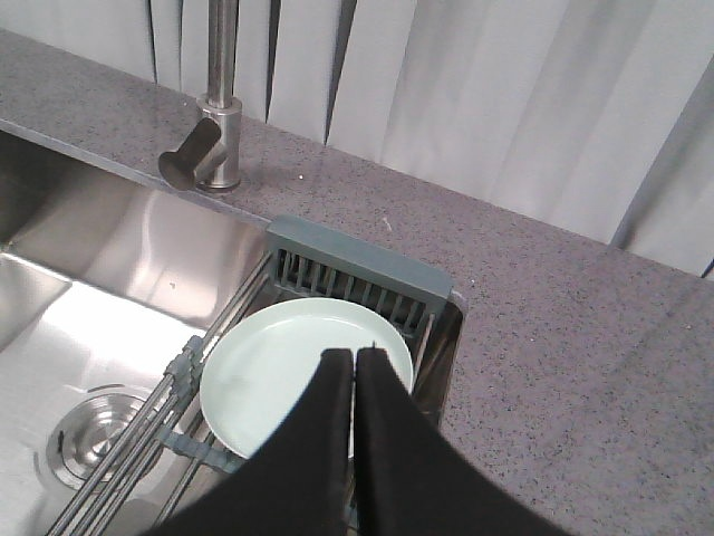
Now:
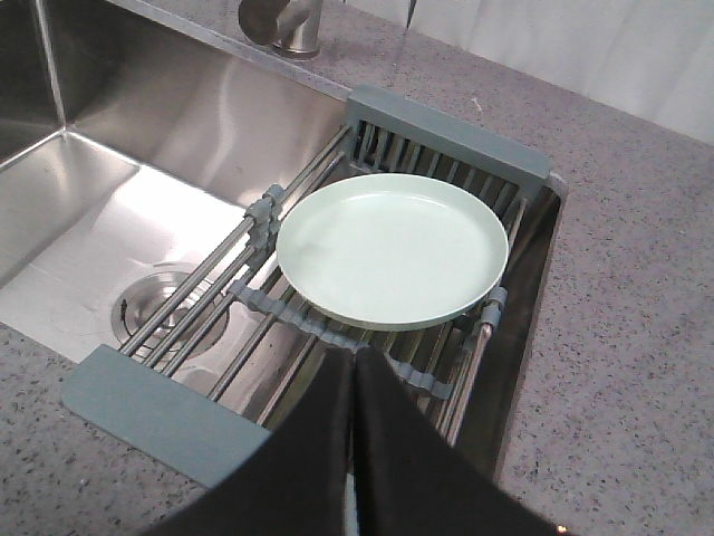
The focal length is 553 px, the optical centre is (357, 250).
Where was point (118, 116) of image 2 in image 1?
[48, 238]
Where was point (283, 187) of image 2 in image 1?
[215, 300]
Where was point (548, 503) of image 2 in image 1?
out of view
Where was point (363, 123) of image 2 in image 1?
[283, 251]
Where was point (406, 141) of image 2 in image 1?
[323, 266]
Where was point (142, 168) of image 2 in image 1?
[73, 284]
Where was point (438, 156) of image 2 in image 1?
[353, 279]
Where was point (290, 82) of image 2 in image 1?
[213, 213]
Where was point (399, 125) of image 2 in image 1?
[315, 254]
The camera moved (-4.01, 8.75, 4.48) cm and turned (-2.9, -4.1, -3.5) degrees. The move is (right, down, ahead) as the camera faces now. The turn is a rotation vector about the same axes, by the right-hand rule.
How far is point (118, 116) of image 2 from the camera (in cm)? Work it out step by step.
Same point in image 1: (48, 238)
Lens distortion: small
Corrected for the turn = (48, 238) rotated by (2.9, 4.1, 3.5) degrees = (99, 194)
Parallax in y = 194 - 116 = 78 px
Pixels from centre = 194 - 250 = -56 px
Depth = (focal length * move down - pixels from centre * move ahead) / parallax = (553 * 8.75 - (-56) * 4.48) / 78 = (4838.75 - (-250.88)) / 78 = 5089.63 / 78 = 65.3 cm
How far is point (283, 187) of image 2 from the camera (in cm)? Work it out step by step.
Same point in image 1: (215, 300)
Lens distortion: small
Corrected for the turn = (215, 300) rotated by (2.9, 4.1, 3.5) degrees = (255, 264)
Parallax in y = 264 - 187 = 77 px
Pixels from centre = 264 - 250 = 14 px
Depth = (focal length * move down - pixels from centre * move ahead) / parallax = (553 * 8.75 - 14 * 4.48) / 77 = (4838.75 - 62.72) / 77 = 4776.03 / 77 = 62.0 cm
